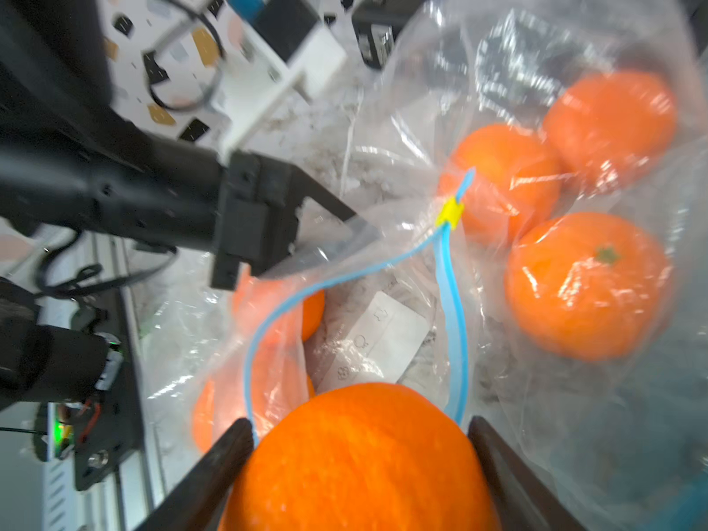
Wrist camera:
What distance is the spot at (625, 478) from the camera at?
159 millimeters
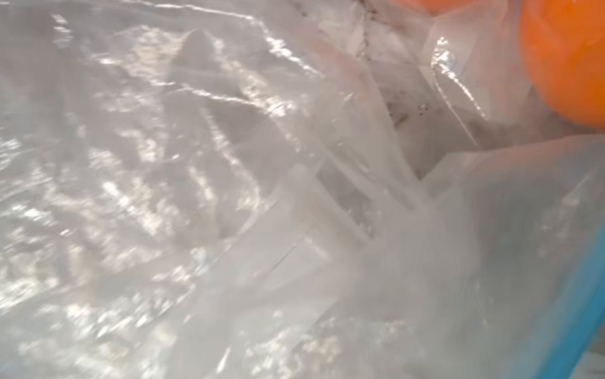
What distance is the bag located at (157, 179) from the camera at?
247 millimeters
